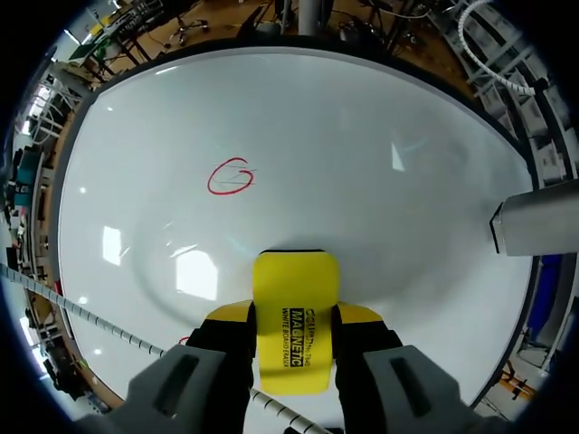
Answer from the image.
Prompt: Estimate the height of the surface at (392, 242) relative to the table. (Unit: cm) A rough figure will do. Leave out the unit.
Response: 0

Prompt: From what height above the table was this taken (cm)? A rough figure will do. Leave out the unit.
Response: 13

